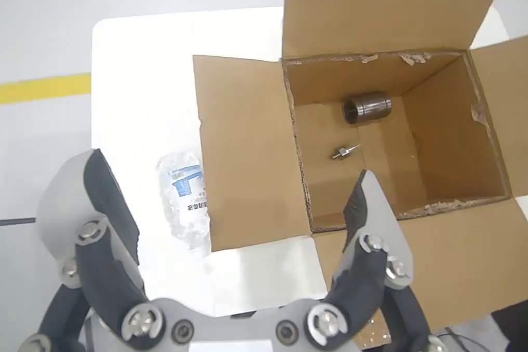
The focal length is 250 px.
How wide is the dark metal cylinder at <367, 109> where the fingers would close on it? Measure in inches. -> Approximately 2.0 in.
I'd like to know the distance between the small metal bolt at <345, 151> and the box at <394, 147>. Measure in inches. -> Approximately 4.6 in.
